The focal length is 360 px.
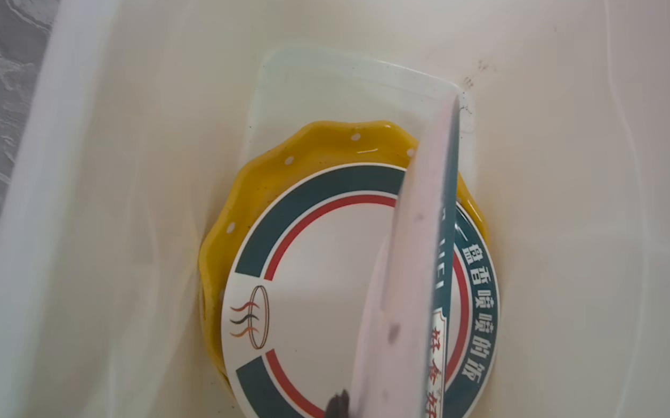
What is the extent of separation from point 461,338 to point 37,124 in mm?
235

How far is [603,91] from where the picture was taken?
0.17 metres

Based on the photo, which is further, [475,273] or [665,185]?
[475,273]

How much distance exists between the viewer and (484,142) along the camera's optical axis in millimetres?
278

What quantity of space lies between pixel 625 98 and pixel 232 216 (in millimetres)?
213

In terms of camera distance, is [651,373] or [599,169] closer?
[651,373]

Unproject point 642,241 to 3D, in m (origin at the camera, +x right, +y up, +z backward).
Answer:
(0.132, -0.013, -0.142)

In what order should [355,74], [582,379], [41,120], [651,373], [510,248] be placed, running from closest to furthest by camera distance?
1. [41,120]
2. [651,373]
3. [582,379]
4. [510,248]
5. [355,74]

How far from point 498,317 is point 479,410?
0.06m

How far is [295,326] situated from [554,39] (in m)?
0.22

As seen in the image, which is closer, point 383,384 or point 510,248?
point 383,384

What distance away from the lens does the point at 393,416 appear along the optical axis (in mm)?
65

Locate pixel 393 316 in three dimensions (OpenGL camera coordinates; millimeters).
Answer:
(12, -20, -70)

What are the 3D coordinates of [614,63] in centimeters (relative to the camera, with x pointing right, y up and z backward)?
(14.0, 6.8, -16.8)

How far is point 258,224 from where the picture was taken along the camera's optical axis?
0.708ft

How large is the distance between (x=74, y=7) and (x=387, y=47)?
0.722ft

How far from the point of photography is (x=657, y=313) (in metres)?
0.13

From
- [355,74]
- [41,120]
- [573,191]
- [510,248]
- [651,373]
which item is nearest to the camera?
[41,120]

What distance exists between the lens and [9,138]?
259mm

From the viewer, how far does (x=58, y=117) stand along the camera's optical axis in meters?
0.10

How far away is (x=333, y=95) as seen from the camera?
0.29m

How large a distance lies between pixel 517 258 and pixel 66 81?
23.5cm

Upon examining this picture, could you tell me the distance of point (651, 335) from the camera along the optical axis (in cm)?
13.3
